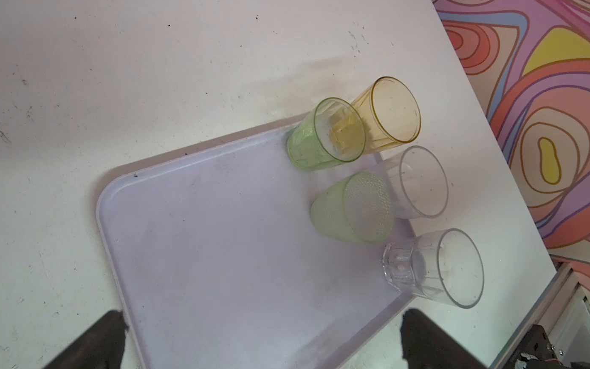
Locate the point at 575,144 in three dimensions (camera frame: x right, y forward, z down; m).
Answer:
(0.546, 0.625, -0.077)

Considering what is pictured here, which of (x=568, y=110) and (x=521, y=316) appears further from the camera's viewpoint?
(x=568, y=110)

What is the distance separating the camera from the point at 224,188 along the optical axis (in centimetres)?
32.4

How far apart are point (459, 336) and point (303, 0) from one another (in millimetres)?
549

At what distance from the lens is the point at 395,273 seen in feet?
1.341

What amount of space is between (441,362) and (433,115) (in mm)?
563

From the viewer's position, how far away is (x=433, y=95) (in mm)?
585

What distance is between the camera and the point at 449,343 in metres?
0.083

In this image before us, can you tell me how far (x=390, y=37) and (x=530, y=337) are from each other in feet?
1.816

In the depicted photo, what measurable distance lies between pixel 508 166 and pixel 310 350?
23.08 inches

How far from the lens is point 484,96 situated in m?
0.713

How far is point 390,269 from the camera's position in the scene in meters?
0.418

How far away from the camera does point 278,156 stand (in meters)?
0.371

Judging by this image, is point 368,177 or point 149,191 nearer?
point 149,191

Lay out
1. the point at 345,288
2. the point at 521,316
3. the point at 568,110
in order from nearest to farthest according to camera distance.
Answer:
the point at 345,288
the point at 521,316
the point at 568,110

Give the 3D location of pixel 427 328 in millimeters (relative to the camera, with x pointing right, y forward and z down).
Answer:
(37, 89, 38)

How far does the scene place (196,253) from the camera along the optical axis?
11.58 inches

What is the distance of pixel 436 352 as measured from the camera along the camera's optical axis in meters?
0.083

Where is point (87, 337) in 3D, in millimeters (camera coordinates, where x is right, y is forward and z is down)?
(-58, 76, 40)

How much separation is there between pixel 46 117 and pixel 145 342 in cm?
22.2

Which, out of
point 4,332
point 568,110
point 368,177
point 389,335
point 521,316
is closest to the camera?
point 4,332

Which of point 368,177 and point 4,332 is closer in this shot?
point 4,332

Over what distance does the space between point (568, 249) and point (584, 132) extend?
240mm
